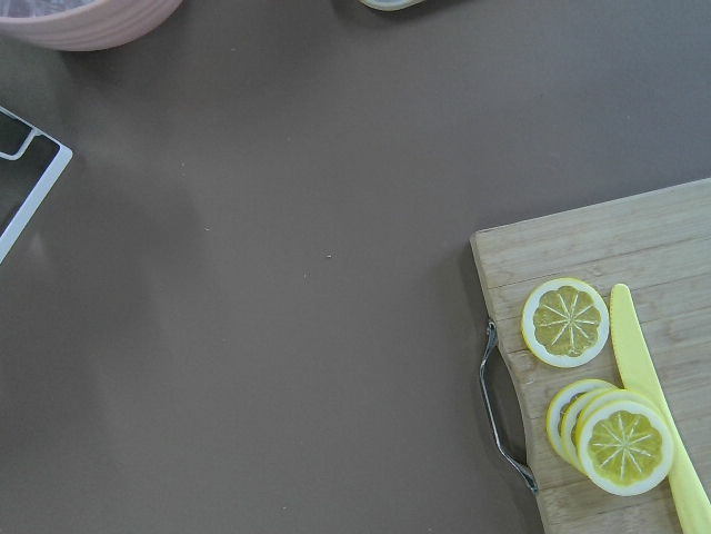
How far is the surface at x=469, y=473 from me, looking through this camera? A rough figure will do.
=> 35 cm.
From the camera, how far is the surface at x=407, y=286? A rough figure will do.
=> 37 cm.
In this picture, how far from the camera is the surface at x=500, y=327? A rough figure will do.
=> 34 cm.
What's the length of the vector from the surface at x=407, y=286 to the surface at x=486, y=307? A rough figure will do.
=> 6 cm.
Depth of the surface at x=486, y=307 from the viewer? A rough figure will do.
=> 36 cm.
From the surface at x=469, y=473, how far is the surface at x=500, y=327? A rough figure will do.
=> 10 cm.
